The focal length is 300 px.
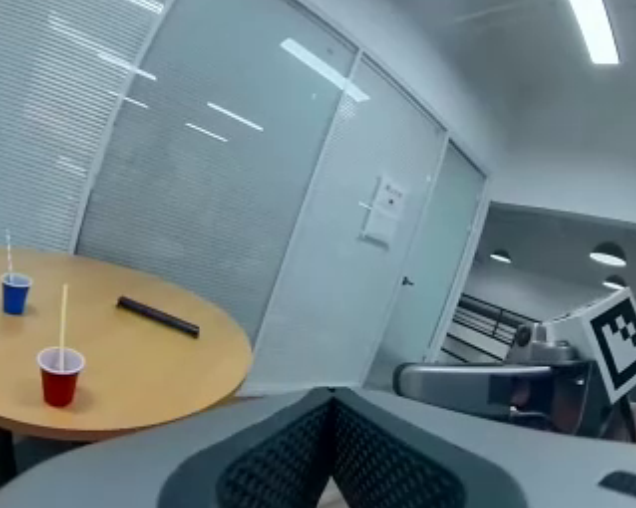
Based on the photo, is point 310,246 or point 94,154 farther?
point 310,246

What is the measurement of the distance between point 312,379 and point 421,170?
1.860 m

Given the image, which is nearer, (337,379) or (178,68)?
(178,68)

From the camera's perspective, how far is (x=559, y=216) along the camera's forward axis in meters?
2.540

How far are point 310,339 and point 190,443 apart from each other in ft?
6.808

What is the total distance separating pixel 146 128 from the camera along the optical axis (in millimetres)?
1236

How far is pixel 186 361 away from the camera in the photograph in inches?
27.51

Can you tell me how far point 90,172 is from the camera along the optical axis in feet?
3.766

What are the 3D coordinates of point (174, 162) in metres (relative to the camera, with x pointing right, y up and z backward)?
(-0.701, 0.440, -1.347)

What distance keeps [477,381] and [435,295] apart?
112.95 inches

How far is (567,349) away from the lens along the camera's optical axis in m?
0.173

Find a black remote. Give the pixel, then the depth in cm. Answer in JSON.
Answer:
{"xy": [158, 315], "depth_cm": 83.9}

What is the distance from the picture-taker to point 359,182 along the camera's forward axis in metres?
1.986

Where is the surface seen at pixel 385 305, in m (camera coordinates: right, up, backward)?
(0.555, -0.431, -2.422)

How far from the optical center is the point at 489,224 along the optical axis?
6.082 m

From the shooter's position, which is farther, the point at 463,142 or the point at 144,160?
the point at 463,142

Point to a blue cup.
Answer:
[14, 293]

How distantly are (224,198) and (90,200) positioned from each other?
0.650 m

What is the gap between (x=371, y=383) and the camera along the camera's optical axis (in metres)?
2.585
